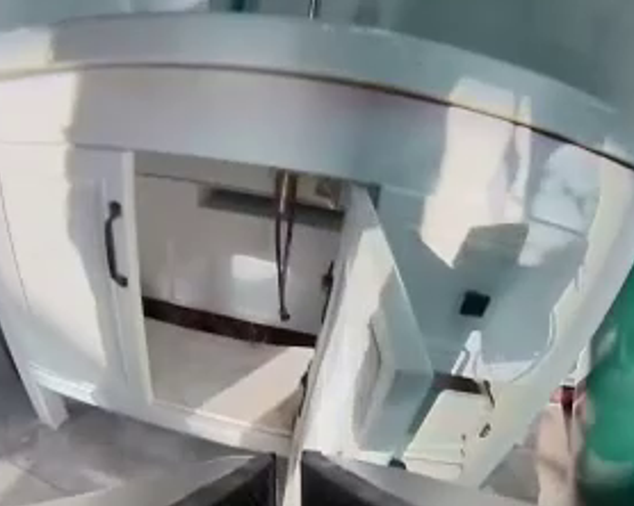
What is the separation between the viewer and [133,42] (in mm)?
298

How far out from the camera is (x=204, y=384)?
63.4cm

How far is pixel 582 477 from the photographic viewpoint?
0.671 metres

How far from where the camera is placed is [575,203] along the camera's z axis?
33.0 centimetres

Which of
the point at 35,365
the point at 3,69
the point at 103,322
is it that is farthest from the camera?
the point at 35,365

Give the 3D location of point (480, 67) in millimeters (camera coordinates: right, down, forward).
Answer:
(150, -172, 286)

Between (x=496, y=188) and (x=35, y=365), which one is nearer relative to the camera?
(x=496, y=188)

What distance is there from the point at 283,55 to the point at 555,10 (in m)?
0.889

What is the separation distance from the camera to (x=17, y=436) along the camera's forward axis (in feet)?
1.924

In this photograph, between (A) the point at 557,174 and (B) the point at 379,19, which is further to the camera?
(B) the point at 379,19

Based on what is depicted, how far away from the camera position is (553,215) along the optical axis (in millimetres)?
338

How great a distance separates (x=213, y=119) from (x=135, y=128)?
0.319 ft

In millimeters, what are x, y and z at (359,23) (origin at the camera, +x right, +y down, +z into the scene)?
(109, -568, 778)

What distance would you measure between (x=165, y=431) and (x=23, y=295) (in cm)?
41.8

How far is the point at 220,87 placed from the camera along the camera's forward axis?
331mm

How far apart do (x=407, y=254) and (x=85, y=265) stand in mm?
446

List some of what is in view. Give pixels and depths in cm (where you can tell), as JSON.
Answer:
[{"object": "black handle", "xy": [110, 245], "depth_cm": 41.6}, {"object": "open door", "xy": [352, 313]}]

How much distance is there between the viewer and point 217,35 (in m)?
0.291
